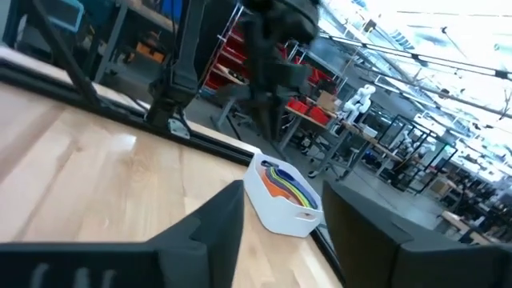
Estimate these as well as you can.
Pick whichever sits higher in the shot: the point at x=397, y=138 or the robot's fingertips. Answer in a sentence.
In the shot, the point at x=397, y=138 appears higher than the robot's fingertips.
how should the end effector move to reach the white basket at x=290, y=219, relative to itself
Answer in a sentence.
Reaching the white basket at x=290, y=219 means the fingers travel 5 cm right, 25 cm down and 32 cm forward.
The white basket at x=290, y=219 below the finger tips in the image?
Yes.
